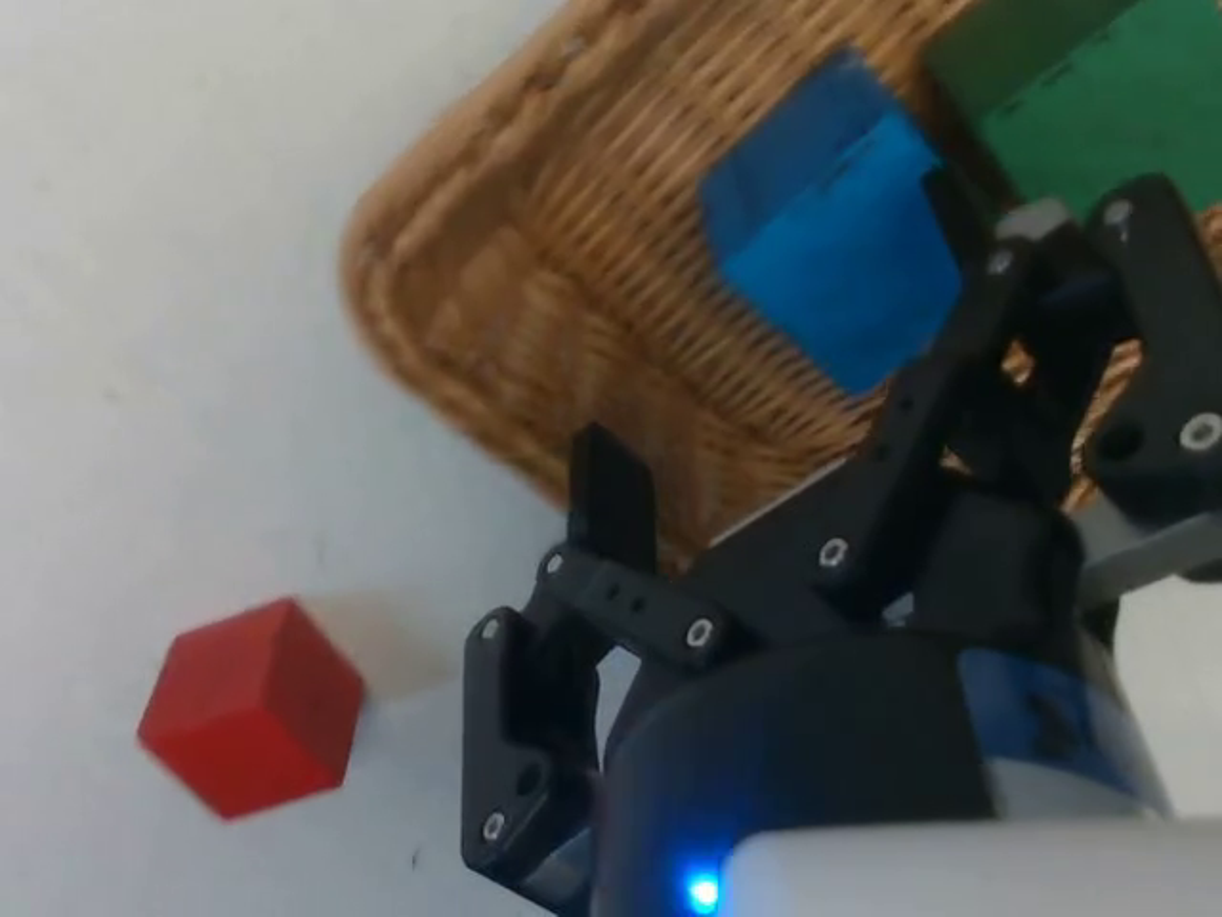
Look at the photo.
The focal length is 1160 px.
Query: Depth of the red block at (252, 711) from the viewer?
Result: Approx. 0.369 m
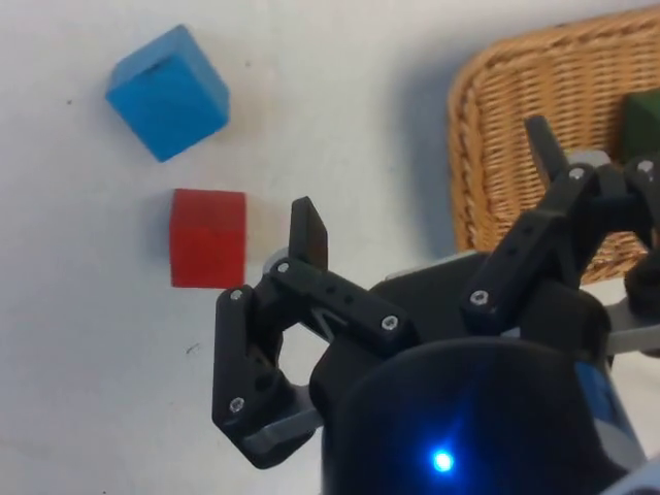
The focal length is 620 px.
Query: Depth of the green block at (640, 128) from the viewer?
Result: Approx. 0.402 m
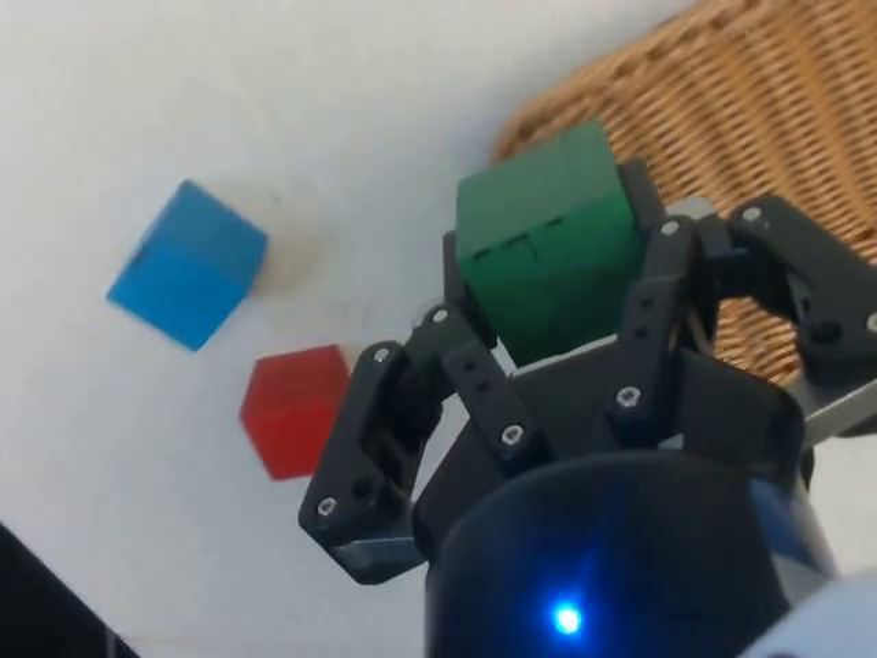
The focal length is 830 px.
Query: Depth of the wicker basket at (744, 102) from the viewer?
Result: Approx. 0.359 m
